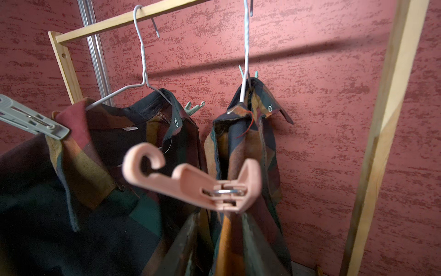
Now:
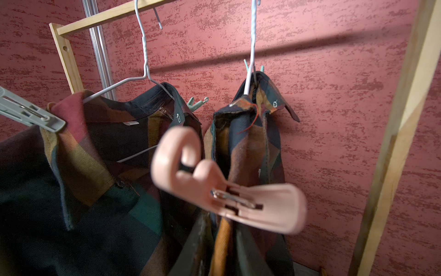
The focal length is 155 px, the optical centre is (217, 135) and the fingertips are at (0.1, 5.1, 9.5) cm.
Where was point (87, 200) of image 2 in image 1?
[90, 204]
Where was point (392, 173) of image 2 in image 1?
[375, 172]
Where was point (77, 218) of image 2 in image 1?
[83, 220]
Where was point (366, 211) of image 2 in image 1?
[355, 208]
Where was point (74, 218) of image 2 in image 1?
[80, 220]
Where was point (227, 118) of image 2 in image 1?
[226, 124]
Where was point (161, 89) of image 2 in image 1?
[159, 95]
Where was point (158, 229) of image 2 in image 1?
[158, 231]
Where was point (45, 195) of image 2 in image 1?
[50, 199]
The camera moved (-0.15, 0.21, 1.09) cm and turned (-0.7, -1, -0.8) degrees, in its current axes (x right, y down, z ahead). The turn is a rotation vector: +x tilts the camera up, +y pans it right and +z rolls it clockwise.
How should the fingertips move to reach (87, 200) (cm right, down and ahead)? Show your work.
Match in image 1: (90, 204)
Lens distortion: small
Corrected for the turn = (90, 204) rotated by (0.7, 1, 0.8) degrees = (94, 199)
Parallax in x = 94 - 87 = 7 px, too small to triangulate
Estimated depth ≈ 14.5 cm
Right of the camera ≈ -12.2 cm
Down from the camera ≈ 5.7 cm
From the fingertips = (right, down, depth) - fingertips = (-12.2, 5.7, 14.5) - (0.1, 5.1, 9.5) = (-12.3, 0.6, 5.0) cm
Would closing now pinch that exact spot? no
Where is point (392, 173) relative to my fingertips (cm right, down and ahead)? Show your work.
Match in image 1: (375, 172)
Lens distortion: small
Corrected for the turn = (375, 172) rotated by (0.7, 1, 0.8) degrees = (380, 173)
Parallax in x = 380 - 392 = -12 px
Pixels from centre = 380 - 217 = 163 px
Depth = (focal length · move right - pixels from centre · move ahead) / parallax = (155 · (-0.15) - 163 · 1.09) / (-12) = (-23.25 - 177.67) / (-12) = -200.92 / (-12) = 16.7 cm
Right of the camera ≈ 18.9 cm
Down from the camera ≈ 3.9 cm
From the fingertips = (right, down, depth) - fingertips = (18.9, 3.9, 16.7) - (0.1, 5.1, 9.5) = (18.8, -1.2, 7.2) cm
Would closing now pinch that exact spot? no
